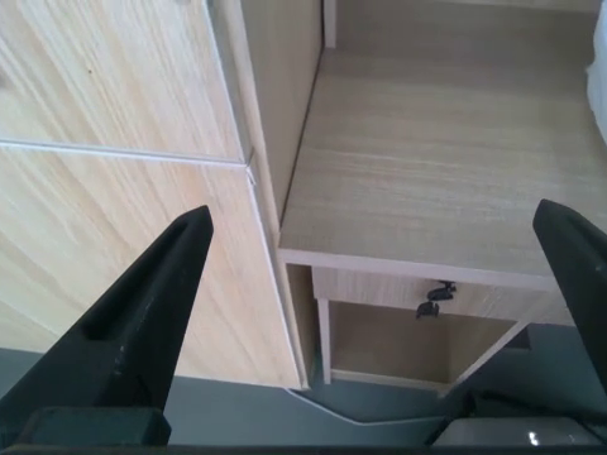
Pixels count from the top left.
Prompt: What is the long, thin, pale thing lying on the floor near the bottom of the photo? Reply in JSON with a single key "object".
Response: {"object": "cable"}

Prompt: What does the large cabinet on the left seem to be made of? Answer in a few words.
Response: light wood or wood-look board

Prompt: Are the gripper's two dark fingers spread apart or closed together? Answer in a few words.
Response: spread apart

Prompt: What's the camera depth reading for the point at (281,99)? [m] Number only.
Response: 0.366

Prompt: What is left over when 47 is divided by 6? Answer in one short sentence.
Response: The remainder is 5.

Prompt: The spot at (81,164): less than 0.5 m from camera? Yes or no?
Response: Yes.

